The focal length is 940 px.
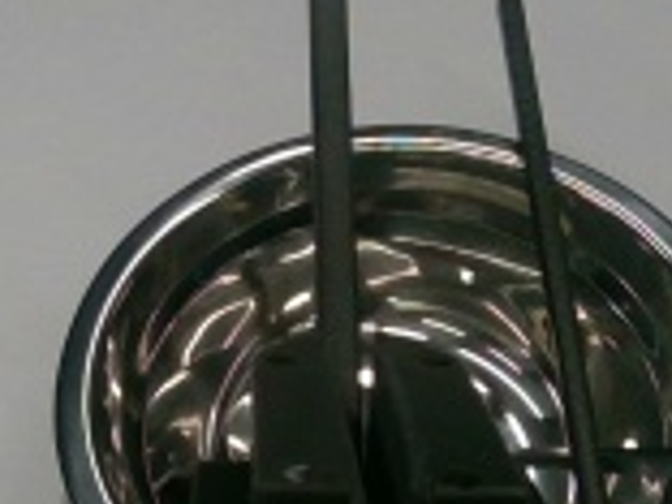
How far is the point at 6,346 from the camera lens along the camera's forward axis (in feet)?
0.827

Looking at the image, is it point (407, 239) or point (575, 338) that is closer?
point (575, 338)

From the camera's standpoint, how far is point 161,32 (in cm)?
34.5

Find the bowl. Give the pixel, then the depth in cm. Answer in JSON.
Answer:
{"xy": [208, 282], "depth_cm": 22.1}

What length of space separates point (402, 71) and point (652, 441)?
6.78 inches

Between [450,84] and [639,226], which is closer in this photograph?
[639,226]

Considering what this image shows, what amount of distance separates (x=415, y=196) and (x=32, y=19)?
7.65 inches

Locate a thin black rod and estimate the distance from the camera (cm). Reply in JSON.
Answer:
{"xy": [329, 127], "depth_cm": 12.5}

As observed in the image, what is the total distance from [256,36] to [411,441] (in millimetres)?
280

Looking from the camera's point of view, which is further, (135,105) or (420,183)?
(135,105)

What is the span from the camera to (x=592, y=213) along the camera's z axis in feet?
0.712

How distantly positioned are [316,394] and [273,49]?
0.261 metres

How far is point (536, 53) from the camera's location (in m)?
0.332

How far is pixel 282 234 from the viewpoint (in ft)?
0.752

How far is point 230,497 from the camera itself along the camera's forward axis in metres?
0.086

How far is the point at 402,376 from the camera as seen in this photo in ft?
0.304

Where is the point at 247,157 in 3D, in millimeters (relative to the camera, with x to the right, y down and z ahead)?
(-21, -22, 226)

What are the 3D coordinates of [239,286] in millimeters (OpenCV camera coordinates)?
(-24, 9, 224)

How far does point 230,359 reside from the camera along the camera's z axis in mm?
221
